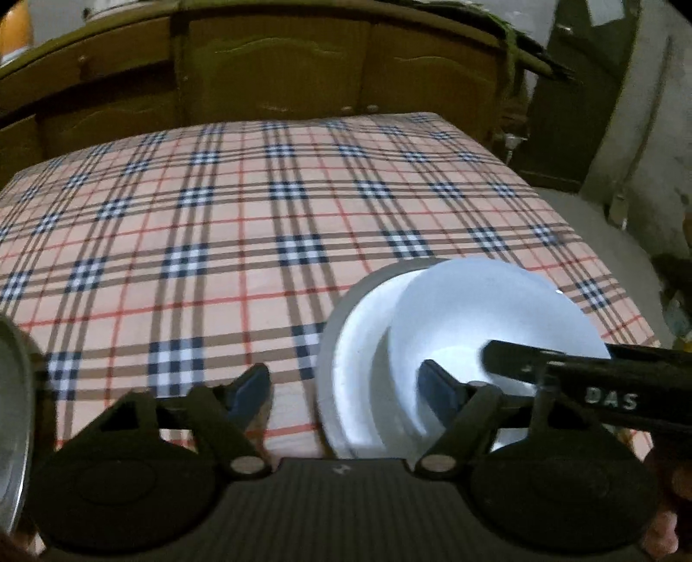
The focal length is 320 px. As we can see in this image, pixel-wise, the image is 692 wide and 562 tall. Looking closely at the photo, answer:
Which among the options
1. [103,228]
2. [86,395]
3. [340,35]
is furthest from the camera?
[340,35]

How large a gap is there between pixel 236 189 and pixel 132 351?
208 millimetres

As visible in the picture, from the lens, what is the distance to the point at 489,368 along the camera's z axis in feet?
0.52

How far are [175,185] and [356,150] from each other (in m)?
0.25

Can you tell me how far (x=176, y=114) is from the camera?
53.3 cm

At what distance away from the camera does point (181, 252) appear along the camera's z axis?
248mm

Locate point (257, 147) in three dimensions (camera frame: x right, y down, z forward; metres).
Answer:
(-0.118, -0.201, 0.394)

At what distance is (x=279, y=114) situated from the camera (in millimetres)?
593

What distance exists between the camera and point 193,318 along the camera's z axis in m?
0.21

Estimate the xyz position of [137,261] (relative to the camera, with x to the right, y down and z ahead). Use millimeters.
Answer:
(-177, -29, 234)

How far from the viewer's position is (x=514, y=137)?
0.69m

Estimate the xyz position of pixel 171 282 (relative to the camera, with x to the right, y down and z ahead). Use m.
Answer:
(-0.133, -0.009, 0.224)

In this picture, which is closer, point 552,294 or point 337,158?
point 552,294

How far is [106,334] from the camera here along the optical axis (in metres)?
0.18

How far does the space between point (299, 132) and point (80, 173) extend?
34.0 cm

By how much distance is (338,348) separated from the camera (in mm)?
147

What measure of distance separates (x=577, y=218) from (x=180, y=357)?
1.97 metres

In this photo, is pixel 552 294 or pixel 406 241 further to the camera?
pixel 406 241

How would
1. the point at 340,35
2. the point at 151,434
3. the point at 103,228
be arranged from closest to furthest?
1. the point at 151,434
2. the point at 103,228
3. the point at 340,35

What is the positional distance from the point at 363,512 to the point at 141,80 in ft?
2.45

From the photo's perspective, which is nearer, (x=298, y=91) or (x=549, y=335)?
(x=549, y=335)

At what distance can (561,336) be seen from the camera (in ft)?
0.51

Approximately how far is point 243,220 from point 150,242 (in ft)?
0.30
